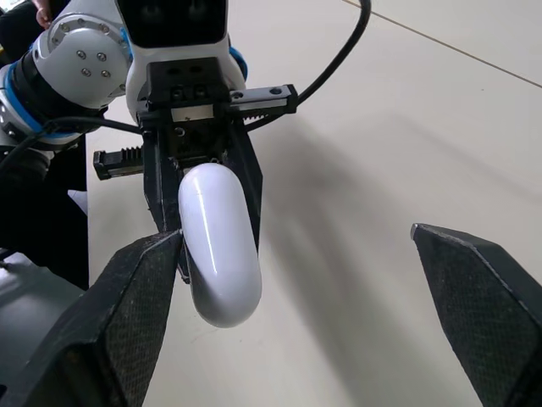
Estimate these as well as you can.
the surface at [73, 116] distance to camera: 24.1 centimeters.
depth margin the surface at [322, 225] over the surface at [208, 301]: 14.4 centimeters.
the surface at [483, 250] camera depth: 7.2 centimeters.
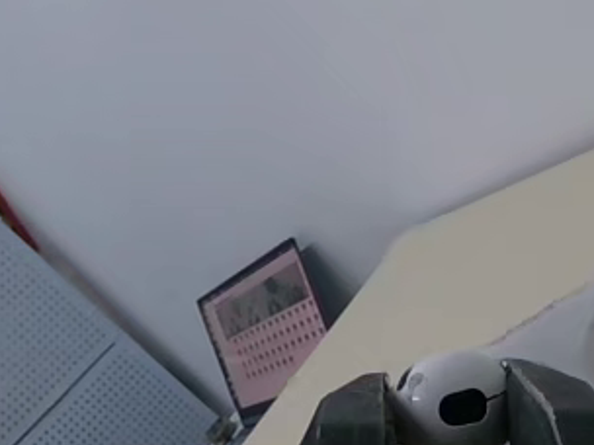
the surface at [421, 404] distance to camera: 9.6 centimeters.
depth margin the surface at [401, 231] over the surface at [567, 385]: 84.2 centimeters.
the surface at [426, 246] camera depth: 78.4 centimeters.
